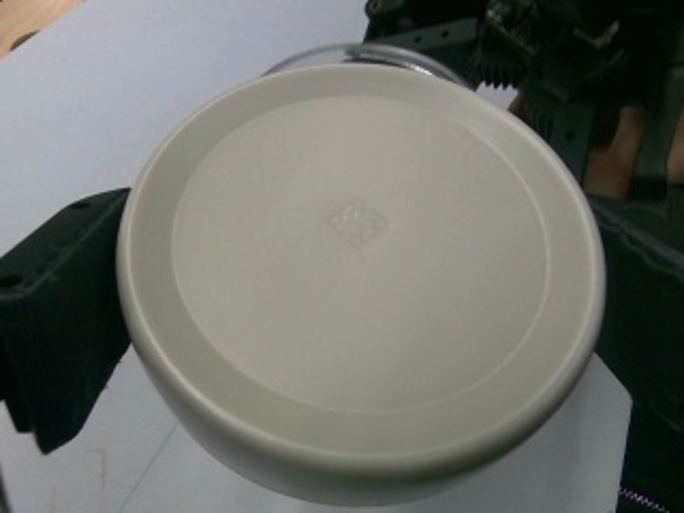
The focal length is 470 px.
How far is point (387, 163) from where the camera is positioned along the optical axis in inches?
3.38

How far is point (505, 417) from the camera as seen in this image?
6.4 cm

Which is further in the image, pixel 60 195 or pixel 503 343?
pixel 60 195

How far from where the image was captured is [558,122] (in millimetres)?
145

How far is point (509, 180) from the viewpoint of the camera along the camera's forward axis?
0.085m

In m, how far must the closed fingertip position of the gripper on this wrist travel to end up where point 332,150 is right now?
0.026

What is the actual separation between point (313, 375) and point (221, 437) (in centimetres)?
1.5

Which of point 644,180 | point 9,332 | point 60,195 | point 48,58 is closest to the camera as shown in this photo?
point 9,332

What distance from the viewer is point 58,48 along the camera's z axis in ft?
1.219

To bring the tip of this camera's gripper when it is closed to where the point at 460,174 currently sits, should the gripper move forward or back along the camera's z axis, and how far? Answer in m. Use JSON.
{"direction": "back", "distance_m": 0.022}

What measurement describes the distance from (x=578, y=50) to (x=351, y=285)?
11.7cm

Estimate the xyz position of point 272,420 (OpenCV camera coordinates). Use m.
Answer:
(-0.009, 0.022, 0.063)

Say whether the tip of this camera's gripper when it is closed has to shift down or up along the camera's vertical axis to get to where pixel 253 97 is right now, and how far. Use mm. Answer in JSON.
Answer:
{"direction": "up", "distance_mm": 27}

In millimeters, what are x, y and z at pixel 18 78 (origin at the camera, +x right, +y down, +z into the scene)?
(-255, -141, 352)

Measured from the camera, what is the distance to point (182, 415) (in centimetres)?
6.7

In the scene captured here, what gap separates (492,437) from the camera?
6.3cm

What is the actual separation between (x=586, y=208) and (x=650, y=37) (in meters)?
0.088

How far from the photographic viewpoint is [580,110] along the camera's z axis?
0.471 ft

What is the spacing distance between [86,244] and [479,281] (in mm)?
64

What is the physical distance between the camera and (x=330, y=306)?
73 mm

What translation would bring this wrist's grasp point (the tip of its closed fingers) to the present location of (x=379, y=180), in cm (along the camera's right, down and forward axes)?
(0.7, -0.9, -2.4)

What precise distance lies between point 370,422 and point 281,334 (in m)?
0.018

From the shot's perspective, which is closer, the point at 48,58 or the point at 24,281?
the point at 24,281

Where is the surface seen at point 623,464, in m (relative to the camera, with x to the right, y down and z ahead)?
(0.136, 0.101, 0.229)

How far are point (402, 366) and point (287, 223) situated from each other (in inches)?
1.20

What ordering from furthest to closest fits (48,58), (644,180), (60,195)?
(48,58) > (60,195) > (644,180)

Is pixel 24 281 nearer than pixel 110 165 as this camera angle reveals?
Yes
